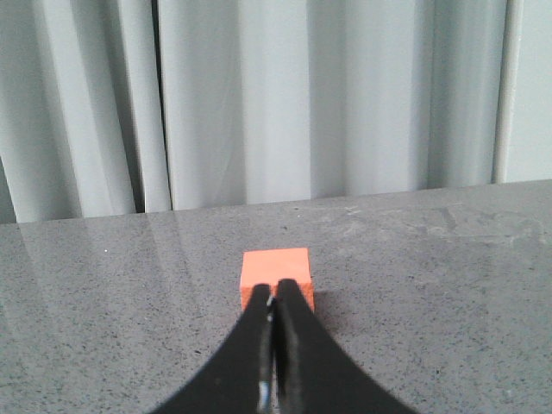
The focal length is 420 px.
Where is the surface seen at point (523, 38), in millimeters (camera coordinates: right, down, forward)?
(357, -226, 609)

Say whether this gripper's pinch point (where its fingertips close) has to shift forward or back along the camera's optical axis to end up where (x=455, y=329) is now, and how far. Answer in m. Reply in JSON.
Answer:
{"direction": "forward", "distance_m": 0.243}

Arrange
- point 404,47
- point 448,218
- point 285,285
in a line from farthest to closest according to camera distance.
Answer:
point 404,47 > point 448,218 > point 285,285

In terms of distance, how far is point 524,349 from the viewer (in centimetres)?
33.0

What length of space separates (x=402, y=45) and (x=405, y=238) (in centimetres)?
28.6

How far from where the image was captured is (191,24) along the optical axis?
60.7 centimetres

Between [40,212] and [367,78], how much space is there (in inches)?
22.35

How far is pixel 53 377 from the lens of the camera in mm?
344

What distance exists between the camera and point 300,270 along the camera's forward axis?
13.92 inches

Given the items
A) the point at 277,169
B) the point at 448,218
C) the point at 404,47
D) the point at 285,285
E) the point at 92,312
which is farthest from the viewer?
the point at 277,169

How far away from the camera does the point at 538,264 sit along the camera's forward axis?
446 millimetres

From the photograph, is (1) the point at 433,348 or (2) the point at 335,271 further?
(2) the point at 335,271

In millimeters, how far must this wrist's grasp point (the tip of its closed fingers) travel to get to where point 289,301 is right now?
19

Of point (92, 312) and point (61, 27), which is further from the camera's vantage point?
point (61, 27)

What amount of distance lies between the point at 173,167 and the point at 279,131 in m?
0.177

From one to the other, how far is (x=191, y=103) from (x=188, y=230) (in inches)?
7.63

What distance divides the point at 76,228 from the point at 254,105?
0.331 meters

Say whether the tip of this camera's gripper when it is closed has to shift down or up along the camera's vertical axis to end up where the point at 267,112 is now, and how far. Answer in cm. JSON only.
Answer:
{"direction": "up", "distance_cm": 16.2}

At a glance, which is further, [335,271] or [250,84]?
[250,84]

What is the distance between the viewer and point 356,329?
1.213ft

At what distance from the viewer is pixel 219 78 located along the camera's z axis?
2.100ft

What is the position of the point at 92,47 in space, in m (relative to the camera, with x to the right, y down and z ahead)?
(-0.261, -0.217, 0.619)

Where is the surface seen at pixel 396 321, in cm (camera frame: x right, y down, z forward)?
(10.8, 10.9, 37.5)

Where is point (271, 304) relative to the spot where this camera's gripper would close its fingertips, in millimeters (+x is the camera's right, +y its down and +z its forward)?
(-3, -7, -19)

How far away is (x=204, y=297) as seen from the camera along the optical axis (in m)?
0.437

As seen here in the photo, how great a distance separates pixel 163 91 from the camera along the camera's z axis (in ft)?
2.108

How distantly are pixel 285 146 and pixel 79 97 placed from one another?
0.315m
